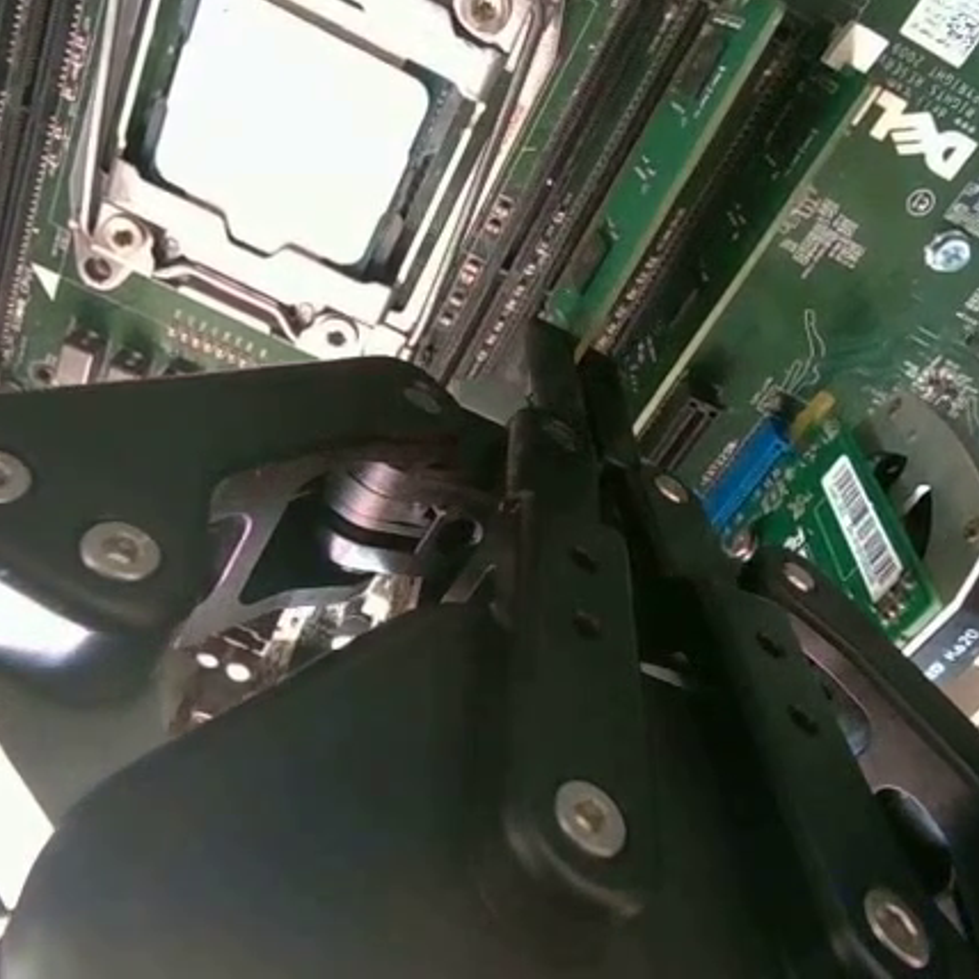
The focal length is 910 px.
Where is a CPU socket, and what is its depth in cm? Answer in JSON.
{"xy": [323, 74], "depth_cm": 15.9}
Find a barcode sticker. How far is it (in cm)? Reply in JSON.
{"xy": [952, 17], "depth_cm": 15.3}
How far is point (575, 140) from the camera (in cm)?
16.7
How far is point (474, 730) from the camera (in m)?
0.077
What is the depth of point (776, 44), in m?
0.155
